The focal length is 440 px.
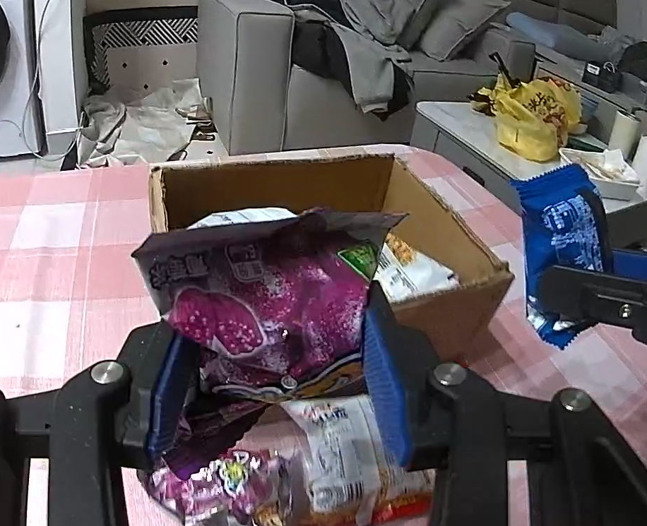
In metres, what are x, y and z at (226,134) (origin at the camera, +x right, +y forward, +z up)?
(-0.439, 1.878, 0.577)

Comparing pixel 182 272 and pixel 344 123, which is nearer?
pixel 182 272

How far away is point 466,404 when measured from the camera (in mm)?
77

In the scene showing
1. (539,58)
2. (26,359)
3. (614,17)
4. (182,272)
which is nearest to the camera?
(182,272)

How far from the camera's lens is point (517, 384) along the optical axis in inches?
16.41

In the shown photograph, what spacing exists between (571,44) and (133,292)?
3532 mm

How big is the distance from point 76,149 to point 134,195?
5.096ft

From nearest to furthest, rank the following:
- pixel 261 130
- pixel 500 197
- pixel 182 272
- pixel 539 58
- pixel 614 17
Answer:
pixel 182 272, pixel 500 197, pixel 261 130, pixel 539 58, pixel 614 17

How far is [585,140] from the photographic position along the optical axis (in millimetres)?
1470

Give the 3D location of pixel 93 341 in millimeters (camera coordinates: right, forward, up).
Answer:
(-216, 374, -84)

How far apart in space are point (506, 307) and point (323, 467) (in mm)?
329

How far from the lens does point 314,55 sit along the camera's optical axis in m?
1.78

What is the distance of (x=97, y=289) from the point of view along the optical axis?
0.43 meters

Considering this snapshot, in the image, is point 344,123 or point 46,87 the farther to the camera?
point 344,123

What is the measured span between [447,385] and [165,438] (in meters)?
0.06

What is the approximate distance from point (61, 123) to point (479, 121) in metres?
1.81

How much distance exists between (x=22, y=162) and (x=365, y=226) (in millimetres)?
2090

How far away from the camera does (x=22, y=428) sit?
66 mm

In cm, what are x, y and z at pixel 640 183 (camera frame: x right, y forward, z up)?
(109.0, 117.8, 20.3)

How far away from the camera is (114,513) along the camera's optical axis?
5.1 cm

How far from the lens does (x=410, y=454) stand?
0.07m

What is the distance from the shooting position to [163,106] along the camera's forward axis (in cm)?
221.9

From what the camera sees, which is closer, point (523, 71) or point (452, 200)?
point (452, 200)
